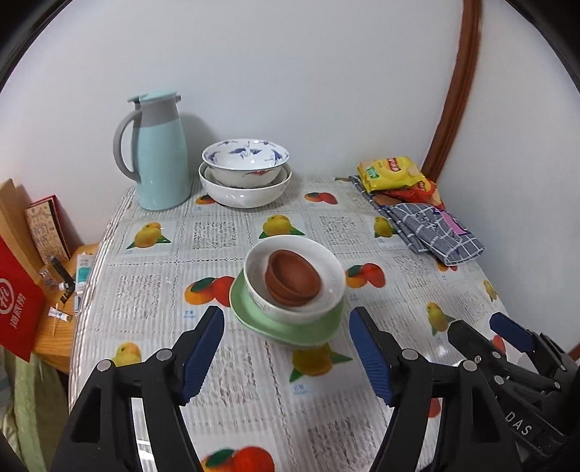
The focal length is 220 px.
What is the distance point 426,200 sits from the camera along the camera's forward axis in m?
0.56

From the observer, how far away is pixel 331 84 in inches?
18.59

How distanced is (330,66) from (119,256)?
2.035 ft

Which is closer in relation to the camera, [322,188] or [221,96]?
[221,96]

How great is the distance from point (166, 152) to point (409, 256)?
0.53 m

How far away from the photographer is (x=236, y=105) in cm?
45.4

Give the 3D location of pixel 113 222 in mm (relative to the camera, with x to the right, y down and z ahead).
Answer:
(-369, -37, 363)

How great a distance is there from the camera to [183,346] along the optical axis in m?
0.07

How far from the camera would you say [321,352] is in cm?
25.7

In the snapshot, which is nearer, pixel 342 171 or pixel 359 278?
pixel 359 278

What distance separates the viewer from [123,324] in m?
0.23

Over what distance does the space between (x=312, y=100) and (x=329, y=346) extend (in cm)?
54.0

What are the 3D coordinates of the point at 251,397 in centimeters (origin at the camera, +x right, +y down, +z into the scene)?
(-4.2, 17.8, 20.0)

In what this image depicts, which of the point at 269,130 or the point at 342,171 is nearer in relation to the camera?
the point at 269,130

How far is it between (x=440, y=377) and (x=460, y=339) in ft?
0.24

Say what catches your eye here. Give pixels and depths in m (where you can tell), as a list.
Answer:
- blue-patterned bowl [245,159]: 0.511 m
- larger white bowl [247,196]: 0.392 m
- green plate [254,312]: 0.247 m
- checked cloth [432,229]
- pale blue jug [163,159]: 0.356 m

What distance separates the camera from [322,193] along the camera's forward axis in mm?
553

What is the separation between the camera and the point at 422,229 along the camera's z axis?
0.42 m
